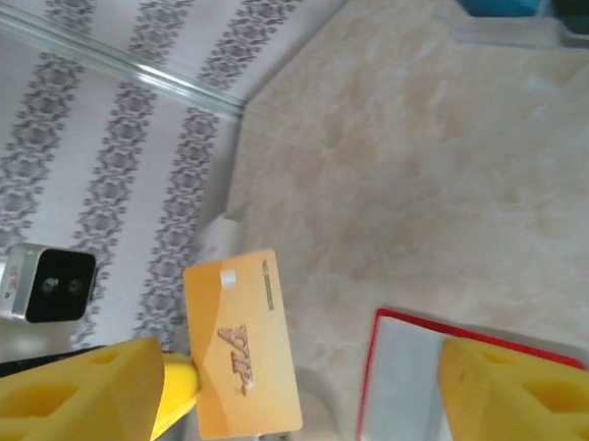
Query: how much do i slide the jaws over and up or down so they're lined up on the yellow-orange card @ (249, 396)
Give it in centimeters.
Result: left 2.5 cm and down 9.3 cm
Query: how far do I still have to push forward to be even with the yellow-orange card
Give it in centimeters.
Result: about 6.4 cm
